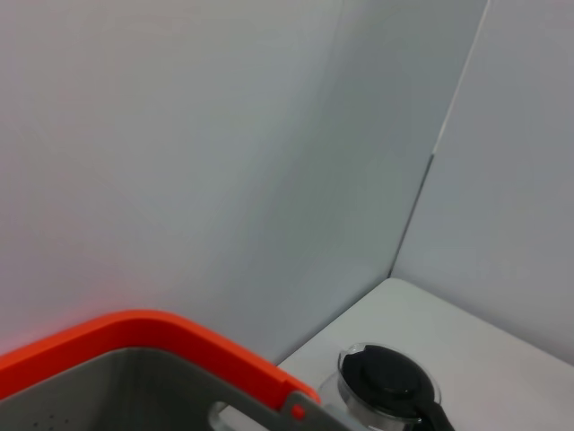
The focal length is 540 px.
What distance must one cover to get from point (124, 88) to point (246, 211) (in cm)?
17.5

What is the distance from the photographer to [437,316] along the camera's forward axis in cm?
79.3

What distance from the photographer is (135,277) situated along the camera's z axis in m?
0.361

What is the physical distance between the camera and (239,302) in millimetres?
496

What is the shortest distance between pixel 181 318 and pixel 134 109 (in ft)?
0.459

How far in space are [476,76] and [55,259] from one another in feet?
2.045

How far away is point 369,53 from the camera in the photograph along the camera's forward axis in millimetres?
499

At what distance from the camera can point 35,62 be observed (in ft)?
0.793

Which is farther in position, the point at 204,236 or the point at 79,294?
the point at 204,236

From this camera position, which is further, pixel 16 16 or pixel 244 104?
pixel 244 104

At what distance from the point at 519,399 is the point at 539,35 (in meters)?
0.450

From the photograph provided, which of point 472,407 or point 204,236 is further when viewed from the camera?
point 472,407

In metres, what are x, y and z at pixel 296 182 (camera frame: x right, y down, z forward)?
(0.014, -0.032, 0.491)

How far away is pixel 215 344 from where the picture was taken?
34.5 cm

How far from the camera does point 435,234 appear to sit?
0.835 meters

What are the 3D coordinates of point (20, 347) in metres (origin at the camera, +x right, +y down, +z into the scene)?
(-0.143, 0.071, 0.303)

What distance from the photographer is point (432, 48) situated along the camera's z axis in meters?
0.623

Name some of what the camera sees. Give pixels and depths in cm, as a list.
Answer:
- black lid [389, 383]: 45.8 cm
